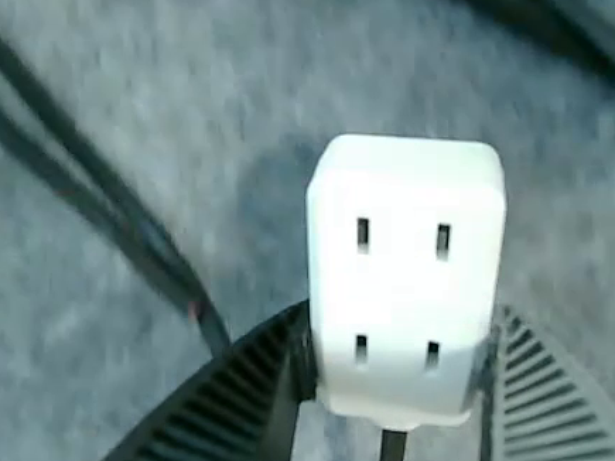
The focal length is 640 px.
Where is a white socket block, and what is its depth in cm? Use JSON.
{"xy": [405, 212], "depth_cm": 10.6}
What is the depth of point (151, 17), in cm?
17.0
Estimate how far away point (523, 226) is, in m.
0.154
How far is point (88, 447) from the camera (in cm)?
21.3
